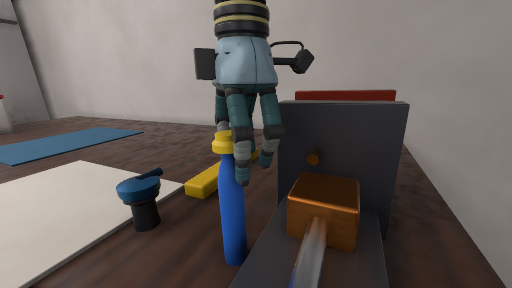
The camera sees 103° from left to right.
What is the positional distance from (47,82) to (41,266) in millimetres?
2156

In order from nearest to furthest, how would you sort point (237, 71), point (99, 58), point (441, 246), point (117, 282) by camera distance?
1. point (237, 71)
2. point (117, 282)
3. point (441, 246)
4. point (99, 58)

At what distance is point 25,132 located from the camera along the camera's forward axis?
43.07 inches

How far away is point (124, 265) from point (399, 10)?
945mm

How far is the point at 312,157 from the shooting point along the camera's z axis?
0.27 meters

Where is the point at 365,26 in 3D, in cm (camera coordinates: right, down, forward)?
(37.7, -40.4, 70.8)

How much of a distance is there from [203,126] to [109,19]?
0.87 meters

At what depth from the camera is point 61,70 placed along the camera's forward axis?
156.5 centimetres

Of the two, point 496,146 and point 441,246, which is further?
point 496,146

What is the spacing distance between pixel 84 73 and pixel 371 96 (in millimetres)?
1843

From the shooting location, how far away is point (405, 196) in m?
0.39

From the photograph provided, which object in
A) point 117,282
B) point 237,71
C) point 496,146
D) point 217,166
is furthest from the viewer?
point 496,146

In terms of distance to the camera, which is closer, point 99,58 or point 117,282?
point 117,282

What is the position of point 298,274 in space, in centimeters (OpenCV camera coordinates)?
(3.2, 9.9, 15.5)

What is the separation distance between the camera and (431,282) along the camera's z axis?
0.751ft

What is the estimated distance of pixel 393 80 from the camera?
71.7cm

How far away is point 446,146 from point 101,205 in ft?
3.29

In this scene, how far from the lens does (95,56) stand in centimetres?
135.2

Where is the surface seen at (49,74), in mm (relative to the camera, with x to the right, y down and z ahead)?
(-1661, -559, 1654)

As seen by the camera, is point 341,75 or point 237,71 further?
point 341,75

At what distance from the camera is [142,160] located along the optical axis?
62.9 cm

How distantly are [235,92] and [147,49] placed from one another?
3.963 ft

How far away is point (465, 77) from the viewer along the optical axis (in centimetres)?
63.8
